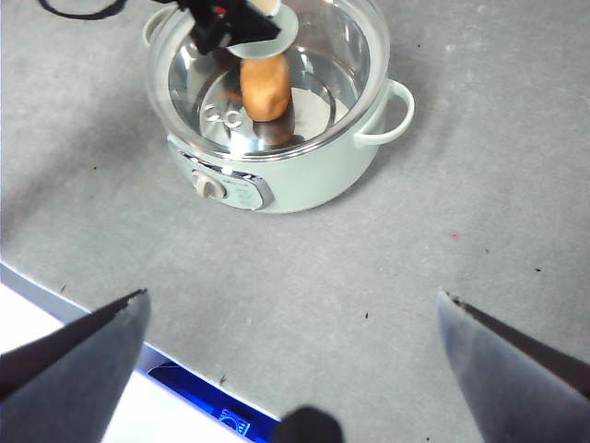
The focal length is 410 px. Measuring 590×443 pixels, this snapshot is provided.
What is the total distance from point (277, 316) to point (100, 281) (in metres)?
0.213

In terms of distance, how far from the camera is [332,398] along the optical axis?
0.414 meters

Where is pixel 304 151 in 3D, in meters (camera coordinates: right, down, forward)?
(0.002, -0.061, 0.369)

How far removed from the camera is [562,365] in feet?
0.292

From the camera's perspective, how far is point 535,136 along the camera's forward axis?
0.500 meters

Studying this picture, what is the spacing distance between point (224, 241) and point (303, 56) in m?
0.241

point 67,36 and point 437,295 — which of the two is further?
point 67,36

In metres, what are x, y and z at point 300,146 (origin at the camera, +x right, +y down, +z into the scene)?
(-0.002, -0.066, 0.373)

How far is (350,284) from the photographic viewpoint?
0.456m

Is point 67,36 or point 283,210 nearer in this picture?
point 283,210

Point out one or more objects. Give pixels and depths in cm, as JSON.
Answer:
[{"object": "orange-brown potato", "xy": [265, 85], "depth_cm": 42.2}]

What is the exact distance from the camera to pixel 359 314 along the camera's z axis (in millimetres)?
443

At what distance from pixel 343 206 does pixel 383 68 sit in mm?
163

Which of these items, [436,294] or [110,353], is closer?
[110,353]

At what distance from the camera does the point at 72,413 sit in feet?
0.291

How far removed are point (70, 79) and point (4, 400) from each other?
648 millimetres

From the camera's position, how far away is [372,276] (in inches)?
17.99

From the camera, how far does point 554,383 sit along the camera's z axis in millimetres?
83
